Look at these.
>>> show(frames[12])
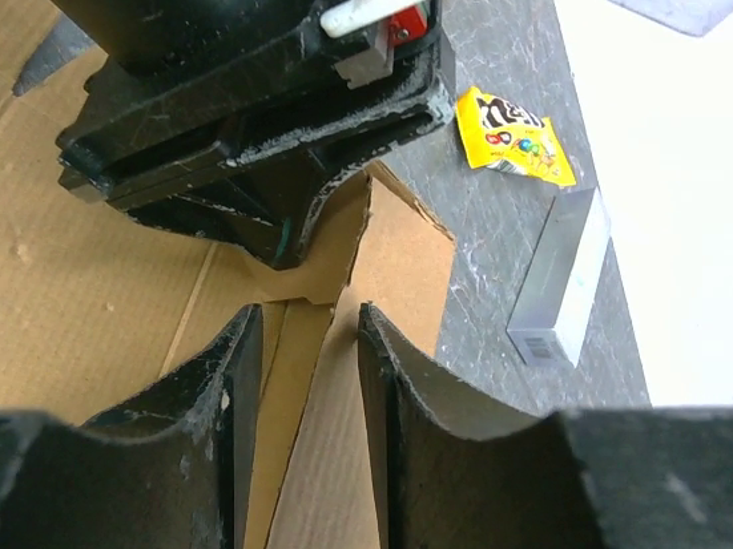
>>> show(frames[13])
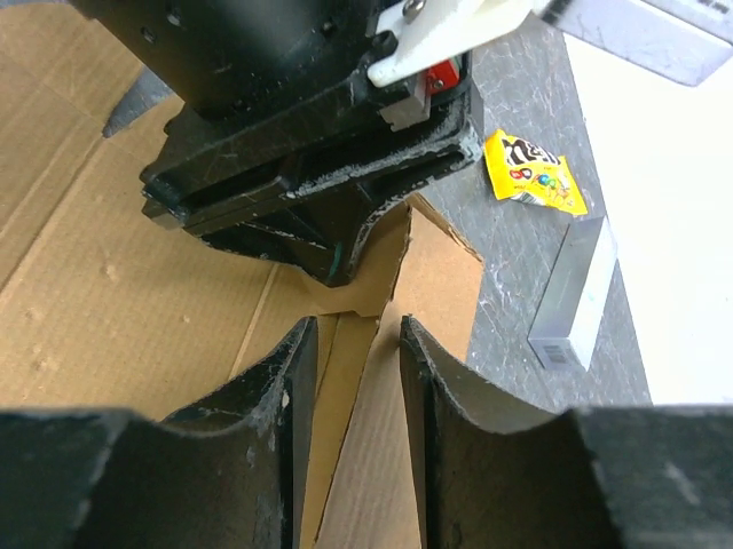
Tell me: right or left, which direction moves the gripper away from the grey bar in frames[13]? Left
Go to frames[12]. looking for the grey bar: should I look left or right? Right
